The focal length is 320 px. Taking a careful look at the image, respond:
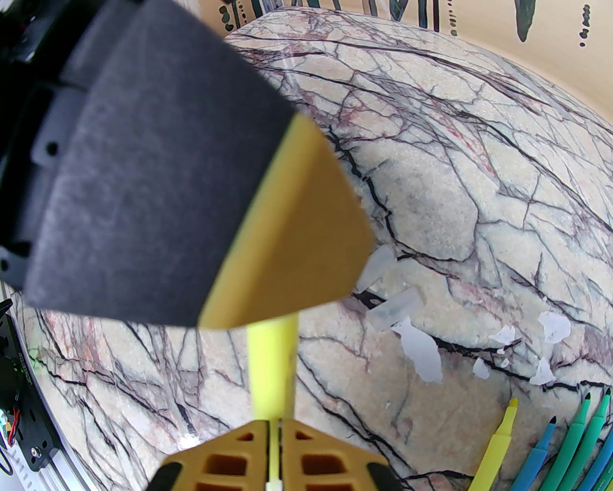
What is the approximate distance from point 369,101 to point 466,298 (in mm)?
222

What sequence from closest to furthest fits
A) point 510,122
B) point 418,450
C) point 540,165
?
1. point 418,450
2. point 540,165
3. point 510,122

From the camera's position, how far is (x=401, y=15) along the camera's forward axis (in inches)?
16.20

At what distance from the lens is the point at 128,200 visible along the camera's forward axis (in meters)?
0.037

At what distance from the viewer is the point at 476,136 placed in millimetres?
250

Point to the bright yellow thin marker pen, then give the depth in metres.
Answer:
(272,364), 0.085 metres

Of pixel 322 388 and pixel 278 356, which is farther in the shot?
pixel 322 388

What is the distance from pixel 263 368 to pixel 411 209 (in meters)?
0.193

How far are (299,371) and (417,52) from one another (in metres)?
0.408

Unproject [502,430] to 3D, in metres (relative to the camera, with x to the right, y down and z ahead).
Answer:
(0.140, 0.112, 0.132)

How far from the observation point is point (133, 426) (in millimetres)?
200

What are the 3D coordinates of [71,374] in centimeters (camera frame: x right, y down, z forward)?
(-18.8, 11.6, 23.3)

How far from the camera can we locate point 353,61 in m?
0.348

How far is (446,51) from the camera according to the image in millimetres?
331

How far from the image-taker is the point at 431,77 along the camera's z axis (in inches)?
12.03

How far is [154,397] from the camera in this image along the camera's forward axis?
8.20 inches

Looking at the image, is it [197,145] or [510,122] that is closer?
[197,145]

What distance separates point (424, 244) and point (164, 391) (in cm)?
21.8
